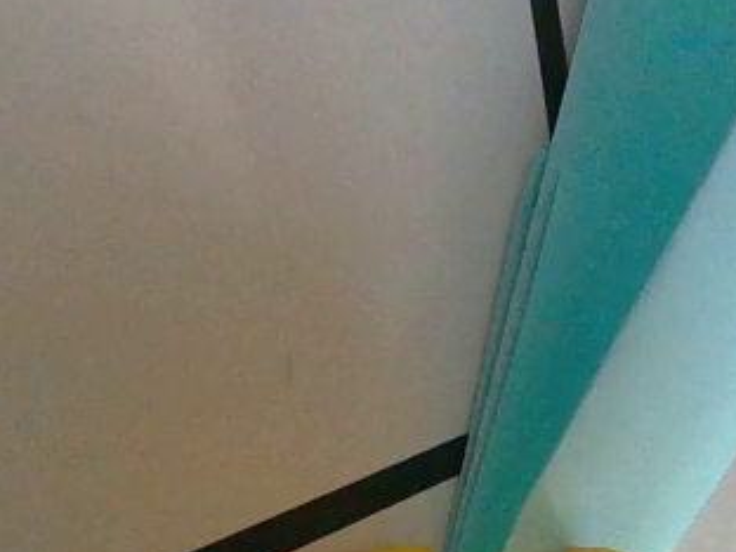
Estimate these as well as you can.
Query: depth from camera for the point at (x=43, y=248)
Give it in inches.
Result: I'd say 3.0 in.
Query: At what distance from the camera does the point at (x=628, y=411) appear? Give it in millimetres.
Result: I'd say 99 mm.
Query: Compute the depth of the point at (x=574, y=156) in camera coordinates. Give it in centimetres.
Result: About 9.9 cm.
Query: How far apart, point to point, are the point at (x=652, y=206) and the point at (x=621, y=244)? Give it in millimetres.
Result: Somewhere around 5 mm.
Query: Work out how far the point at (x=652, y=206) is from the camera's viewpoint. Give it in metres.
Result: Roughly 0.094 m.
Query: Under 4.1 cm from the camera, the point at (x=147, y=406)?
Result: no
